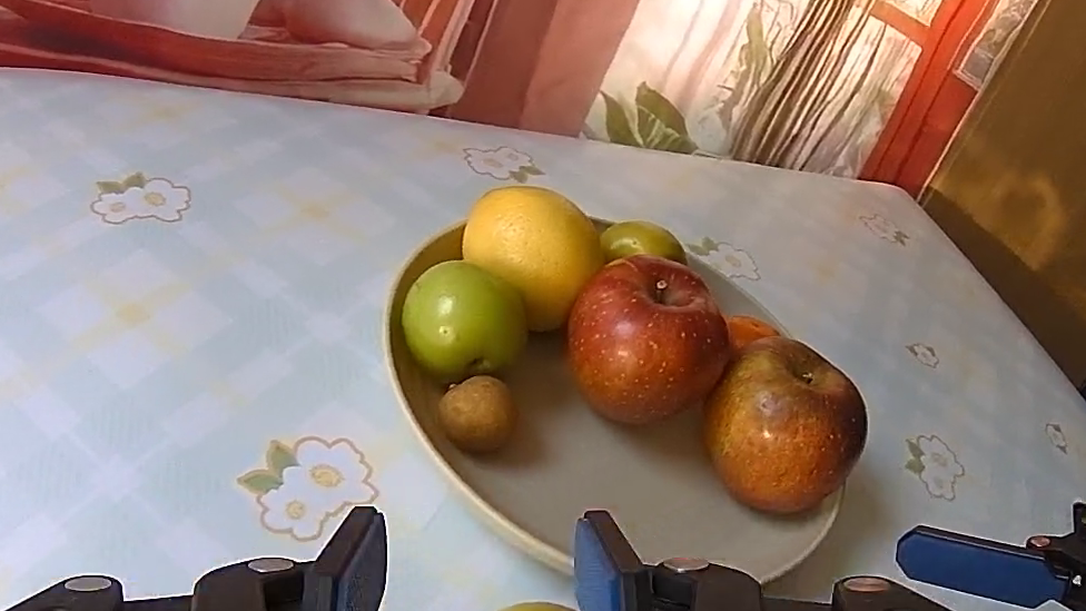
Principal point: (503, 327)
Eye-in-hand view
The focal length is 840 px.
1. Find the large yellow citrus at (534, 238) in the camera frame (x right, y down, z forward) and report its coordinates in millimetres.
(22, -35, 321)
